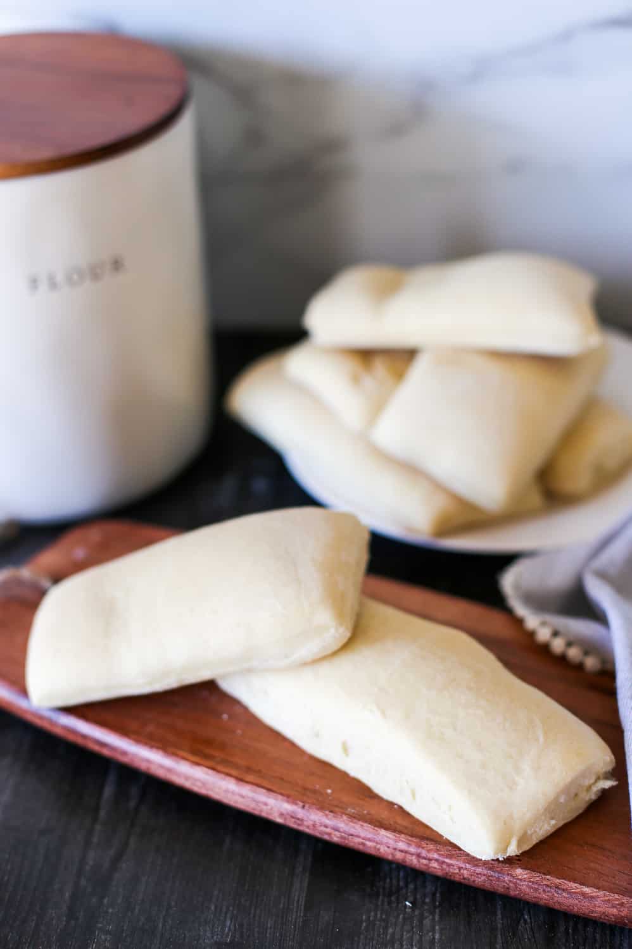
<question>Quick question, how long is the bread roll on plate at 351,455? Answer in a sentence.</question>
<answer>It's 13.3 centimetres long.</answer>
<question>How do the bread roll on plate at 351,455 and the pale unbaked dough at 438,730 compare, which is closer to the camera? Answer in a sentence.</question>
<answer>Pretty sure it's the pale unbaked dough.</answer>
